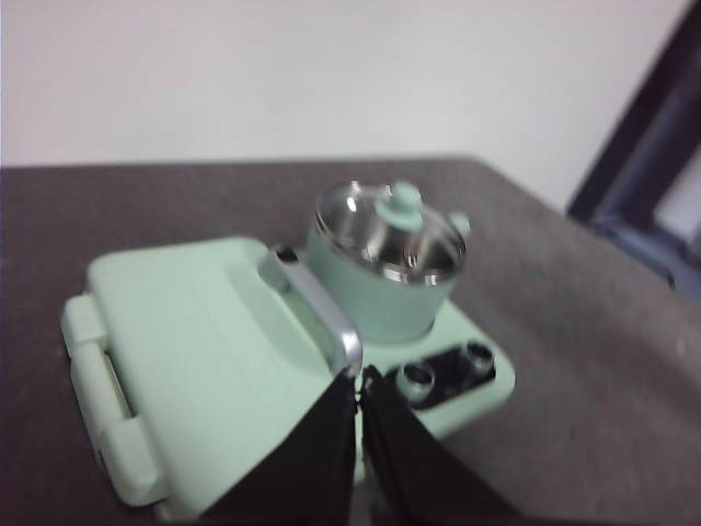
I need to know if the point at <256, 430> is closer than 80 centimeters to the camera. Format: JSON
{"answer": true}
How far into the scene is the point at <11, 390>, counting from the camera (cm)? Format: JSON
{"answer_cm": 40.0}
depth of the point at <128, 477>
Use cm. Format: JSON
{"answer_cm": 29.7}
From the camera's point of view, is the point at <277, 398> more than 20 centimeters away? Format: JSON
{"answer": true}
Can you measure the point at <115, 216> to the point at <381, 46> (cm)? Format: JSON
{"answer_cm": 52.0}
whats closer to the camera the point at <115, 216> or the point at <381, 46>
Format: JSON
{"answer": "point at <115, 216>"}
